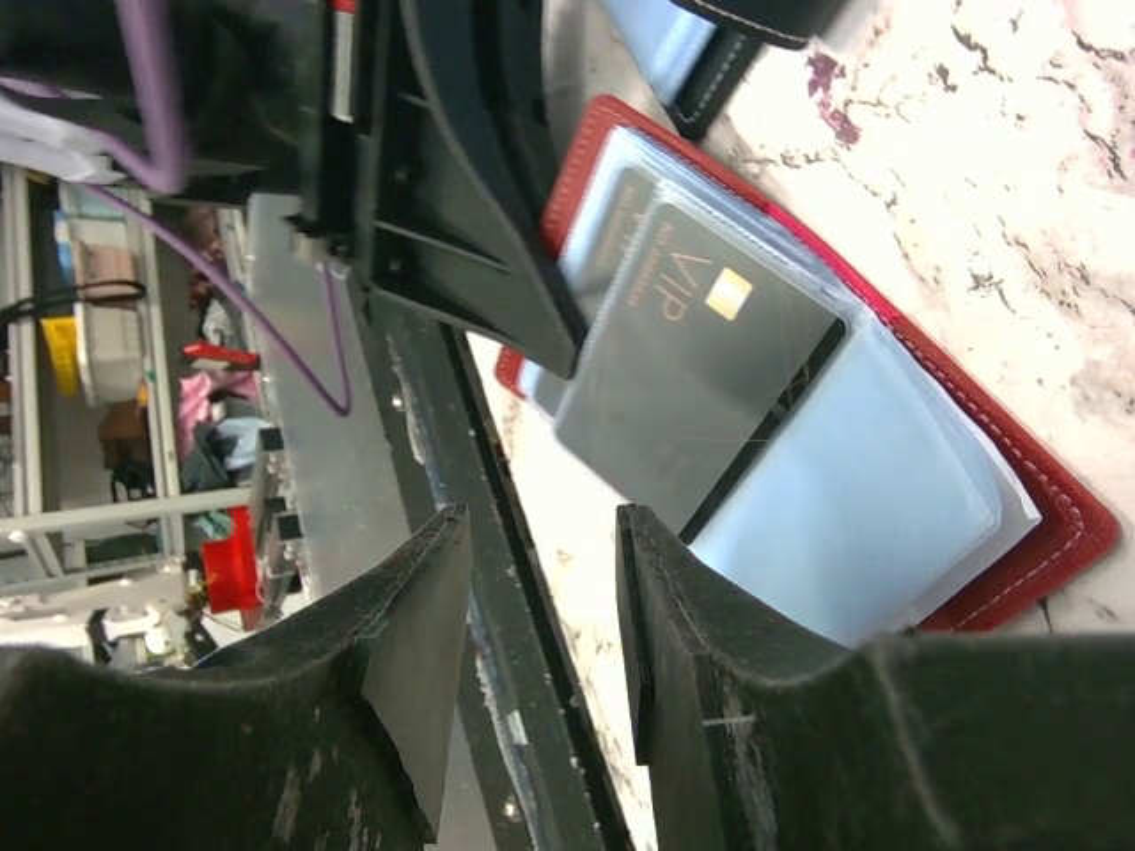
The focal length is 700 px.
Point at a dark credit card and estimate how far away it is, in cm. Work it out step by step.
Location: (706, 350)
Edge pixels: (604, 314), (771, 434)
Span in pixels = sqrt((771 - 604)^2 + (434 - 314)^2) = 206 px
Physical span ≈ 5.7 cm
Depth = focal length * physical span / span in pixels = 700 * 5.7 / 206 = 19.4 cm
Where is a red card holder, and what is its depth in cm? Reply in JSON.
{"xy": [1077, 532], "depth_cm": 12.1}
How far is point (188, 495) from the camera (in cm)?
193.6
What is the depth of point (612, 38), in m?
0.221
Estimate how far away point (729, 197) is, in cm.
17.1
